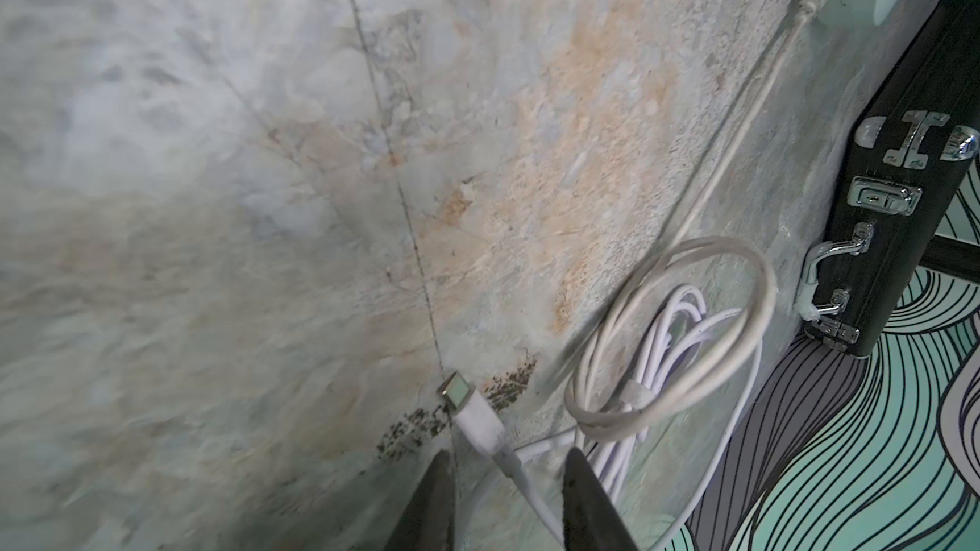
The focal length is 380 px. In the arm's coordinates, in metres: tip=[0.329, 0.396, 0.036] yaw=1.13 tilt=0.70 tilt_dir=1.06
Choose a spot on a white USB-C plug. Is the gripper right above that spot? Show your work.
White USB-C plug: at (470, 417)
Going straight down, the gripper lands at: (445, 400)
Offset right in the picture ≈ 0.006 m
Offset up in the picture ≈ -0.007 m
Picture right, in the arm's axes = (cos(yaw), sin(yaw)) = (cos(1.13), sin(1.13)) = (0.427, 0.904)
Picture up, in the arm's axes = (-sin(yaw), cos(yaw)) = (-0.904, 0.427)
Move = offset right · picture right + offset up · picture up = 0.006 · (0.427, 0.904) + (-0.007) · (-0.904, 0.427) = (0.009, 0.002) m
New position = tip + move = (0.329, 0.396) + (0.009, 0.002) = (0.338, 0.398) m
Distance to move = √(0.009² + 0.002²) = 0.009 m
Lined up (within 0.02 m)? 0.009 < 0.02, so yes
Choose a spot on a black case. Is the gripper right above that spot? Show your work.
Black case: at (920, 162)
Going straight down, the gripper lands at: (445, 400)
Offset right in the picture ≈ 0.359 m
Offset up in the picture ≈ 0.011 m
Picture right, in the arm's axes = (cos(yaw), sin(yaw)) = (cos(1.13), sin(1.13)) = (0.427, 0.904)
Picture up, in the arm's axes = (-sin(yaw), cos(yaw)) = (-0.904, 0.427)
Move = offset right · picture right + offset up · picture up = 0.359 · (0.427, 0.904) + 0.011 · (-0.904, 0.427) = (0.143, 0.329) m
New position = tip + move = (0.329, 0.396) + (0.143, 0.329) = (0.472, 0.725) m
Distance to move = √(0.143² + 0.329²) = 0.359 m
Lined up (within 0.02 m)? 0.359 ≥ 0.02, so no
